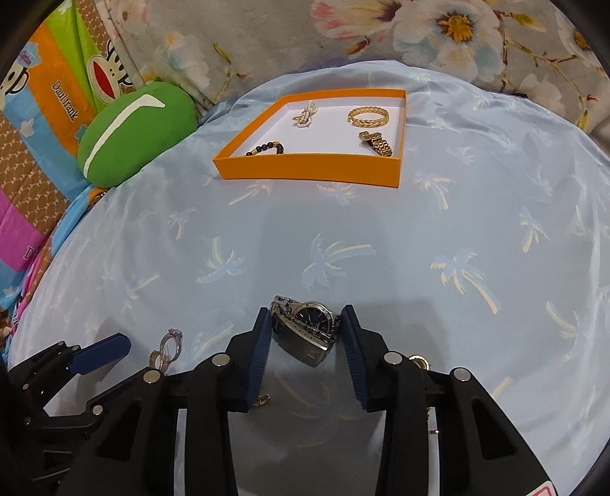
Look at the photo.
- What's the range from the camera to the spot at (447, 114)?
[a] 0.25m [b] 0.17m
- [a] 0.25m
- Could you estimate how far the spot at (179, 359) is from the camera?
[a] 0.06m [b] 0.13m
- [b] 0.13m
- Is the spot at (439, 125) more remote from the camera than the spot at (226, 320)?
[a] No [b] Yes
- [b] Yes
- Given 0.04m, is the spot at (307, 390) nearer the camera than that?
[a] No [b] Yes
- [a] No
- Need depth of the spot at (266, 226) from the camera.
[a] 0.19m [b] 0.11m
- [a] 0.19m
